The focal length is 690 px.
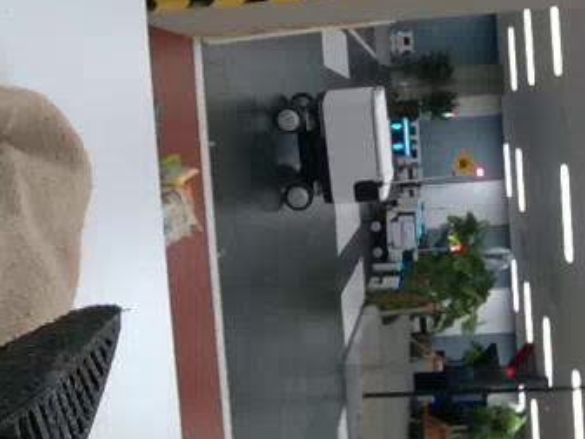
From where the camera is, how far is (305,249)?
5296 millimetres

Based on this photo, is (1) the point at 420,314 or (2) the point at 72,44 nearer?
(2) the point at 72,44

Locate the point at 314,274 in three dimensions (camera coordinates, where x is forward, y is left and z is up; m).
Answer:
(5.553, -0.189, -0.425)

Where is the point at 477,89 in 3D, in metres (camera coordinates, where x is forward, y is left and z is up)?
(9.178, -2.580, 1.803)

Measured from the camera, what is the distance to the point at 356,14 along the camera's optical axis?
256.4 cm

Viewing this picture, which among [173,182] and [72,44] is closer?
[72,44]

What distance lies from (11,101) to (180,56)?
105.73 inches

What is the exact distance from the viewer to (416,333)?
30.059 feet

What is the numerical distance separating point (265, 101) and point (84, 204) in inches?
157.08

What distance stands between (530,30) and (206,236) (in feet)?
21.435

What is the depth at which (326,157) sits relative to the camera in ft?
14.847

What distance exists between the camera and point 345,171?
14.735ft

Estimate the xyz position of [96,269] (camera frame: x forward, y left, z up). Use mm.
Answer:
(491, 130, -32)

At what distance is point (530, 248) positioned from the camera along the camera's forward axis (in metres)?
9.089

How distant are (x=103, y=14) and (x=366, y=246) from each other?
862.4 cm

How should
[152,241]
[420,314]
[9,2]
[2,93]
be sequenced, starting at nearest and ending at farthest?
[2,93]
[9,2]
[152,241]
[420,314]

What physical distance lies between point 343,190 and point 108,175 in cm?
402.5

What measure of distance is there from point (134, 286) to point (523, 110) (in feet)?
29.387

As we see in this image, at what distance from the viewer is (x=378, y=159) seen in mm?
4458

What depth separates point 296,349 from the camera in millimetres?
4861

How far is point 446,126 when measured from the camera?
366.86 inches

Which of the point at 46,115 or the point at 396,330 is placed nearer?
the point at 46,115

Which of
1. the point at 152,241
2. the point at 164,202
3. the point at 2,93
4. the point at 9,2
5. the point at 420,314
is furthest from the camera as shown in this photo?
the point at 420,314
